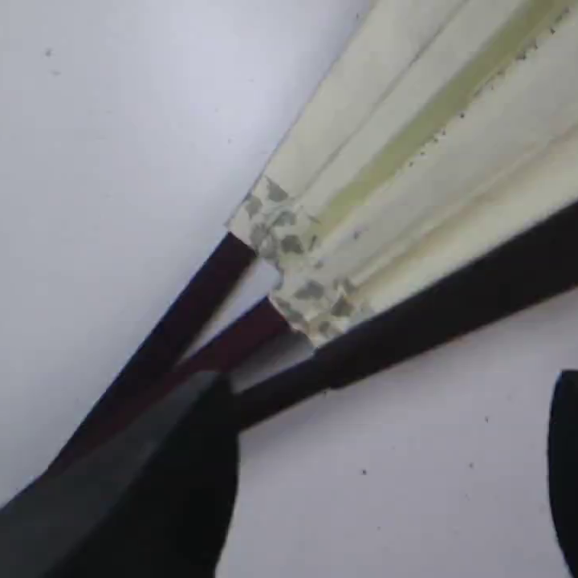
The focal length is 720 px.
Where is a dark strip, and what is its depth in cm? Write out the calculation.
Pixel: (169, 339)
Opposite edges: (143, 340), (175, 365)
Apparent size = √((175 − 143)² + (365 − 340)²) = 41 px
Actual size ≈ 1.3 cm
Distance = focal length × actual size / apparent size = 720 × 1.3 / 41 = 22.8 cm
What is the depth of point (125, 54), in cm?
21.7
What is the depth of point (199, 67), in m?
0.212
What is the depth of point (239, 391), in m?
0.217
